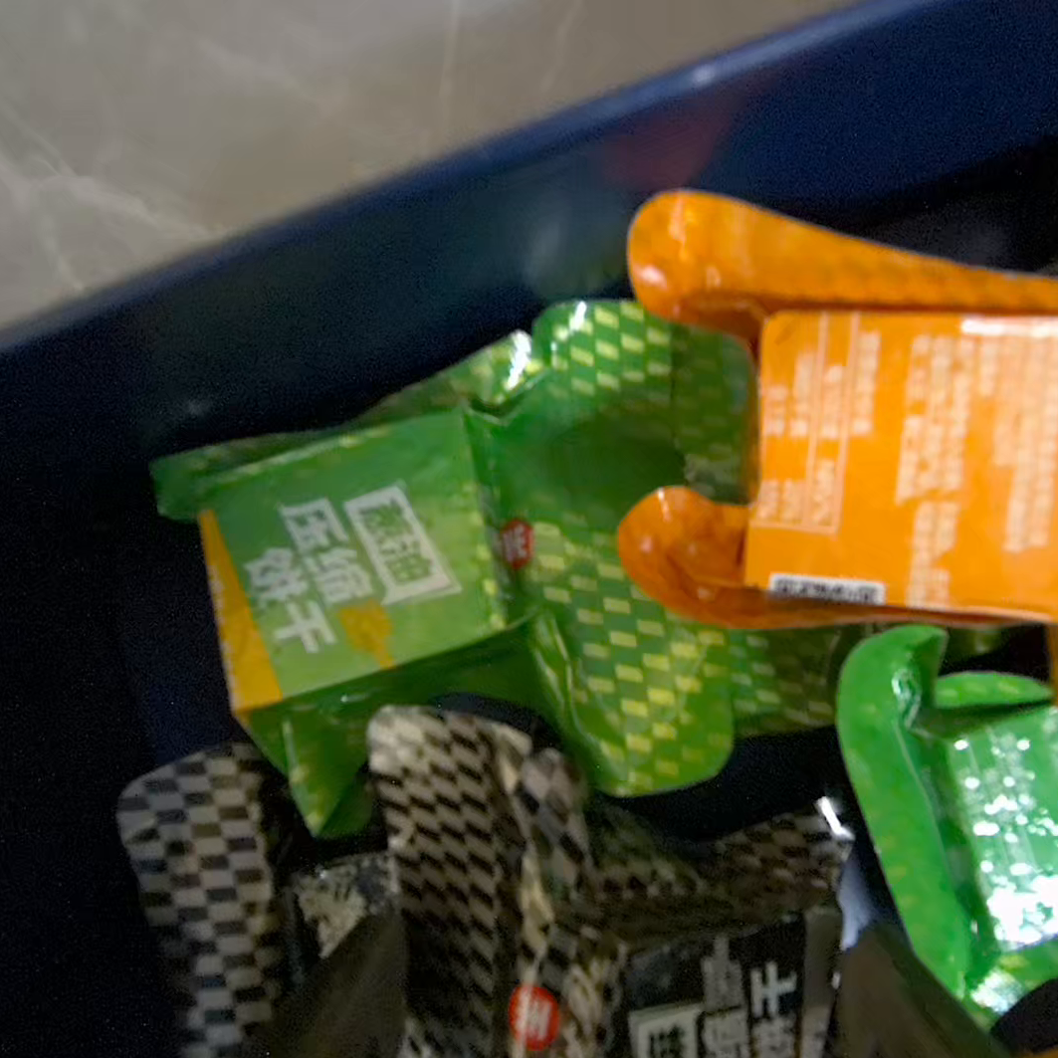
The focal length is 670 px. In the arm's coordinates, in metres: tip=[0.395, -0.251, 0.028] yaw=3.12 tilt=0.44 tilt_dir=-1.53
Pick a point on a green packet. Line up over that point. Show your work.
Green packet: at (414, 569)
Going straight down, the gripper lands at: (608, 956)
Offset right in the image ≈ -0.026 m
Offset up in the image ≈ 0.052 m
Image right, in the arm's axes = (cos(yaw), sin(yaw)) = (cos(3.12), sin(3.12)) = (-1.000, 0.022)
Image up, in the arm's axes = (-sin(yaw), cos(yaw)) = (-0.022, -1.000)
Move = offset right × image right + offset up × image up = -0.026 × (-1.000, 0.022) + 0.052 × (-0.022, -1.000) = (0.025, -0.053) m
Goal = tip + move = (0.395, -0.251) + (0.025, -0.053) = (0.420, -0.304) m
Distance to move = √(0.025² + (-0.053)²) = 0.059 m
Already lined up (within 0.02 m)? 0.059 ≥ 0.02, so no
